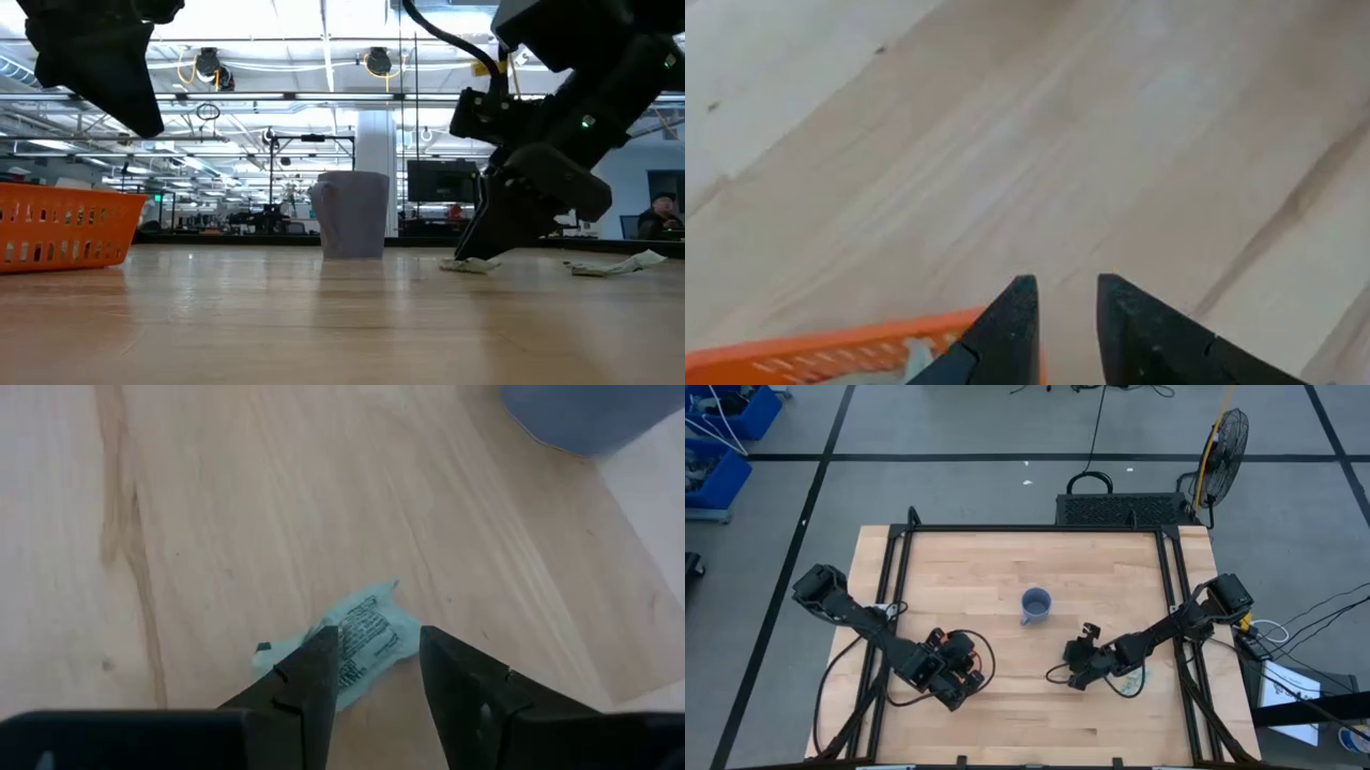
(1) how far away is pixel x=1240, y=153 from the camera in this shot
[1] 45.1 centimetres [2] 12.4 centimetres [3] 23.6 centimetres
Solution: 3
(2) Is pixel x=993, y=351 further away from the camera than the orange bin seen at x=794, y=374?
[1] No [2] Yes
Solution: 1
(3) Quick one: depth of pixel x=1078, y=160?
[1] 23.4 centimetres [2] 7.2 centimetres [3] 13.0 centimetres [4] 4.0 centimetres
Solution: 1
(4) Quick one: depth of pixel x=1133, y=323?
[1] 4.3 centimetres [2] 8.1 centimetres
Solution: 2
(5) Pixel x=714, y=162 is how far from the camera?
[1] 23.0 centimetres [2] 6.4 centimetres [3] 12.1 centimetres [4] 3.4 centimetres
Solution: 1
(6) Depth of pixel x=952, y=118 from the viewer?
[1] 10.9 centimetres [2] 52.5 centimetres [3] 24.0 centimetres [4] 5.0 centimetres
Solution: 3
